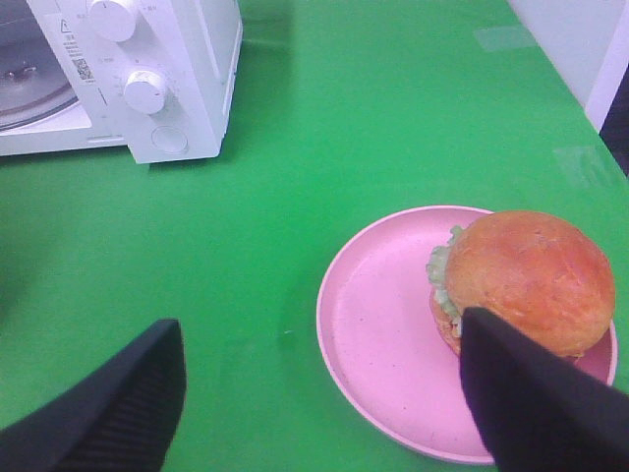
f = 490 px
Determine whether the pink plate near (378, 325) is positioned to the right of the gripper in the frame. Answer: yes
What's the camera's distance to the pink plate? Answer: The camera is separated from the pink plate by 38.7 centimeters.
